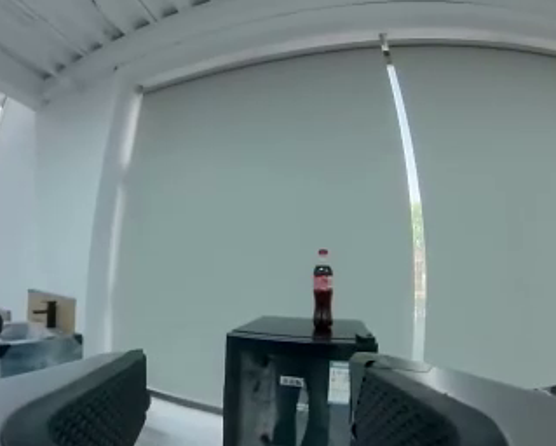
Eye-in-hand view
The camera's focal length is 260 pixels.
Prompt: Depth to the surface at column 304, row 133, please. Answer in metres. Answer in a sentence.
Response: The surface at column 304, row 133 has a depth from the camera of 1.364 metres.

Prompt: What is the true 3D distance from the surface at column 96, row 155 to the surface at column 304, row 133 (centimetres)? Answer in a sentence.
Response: The straight-line distance between the surface at column 96, row 155 and the surface at column 304, row 133 is 129.8 centimetres.

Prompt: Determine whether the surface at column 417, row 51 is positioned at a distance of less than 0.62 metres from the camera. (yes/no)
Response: no

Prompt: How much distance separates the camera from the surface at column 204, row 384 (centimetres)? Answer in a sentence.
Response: Along the camera's viewing axis, the surface at column 204, row 384 is 120.2 centimetres out.

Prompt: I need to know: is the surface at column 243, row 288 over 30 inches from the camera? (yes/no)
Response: yes

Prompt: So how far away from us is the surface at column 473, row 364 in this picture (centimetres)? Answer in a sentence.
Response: The camera sees the surface at column 473, row 364 at a depth of 97.6 centimetres.

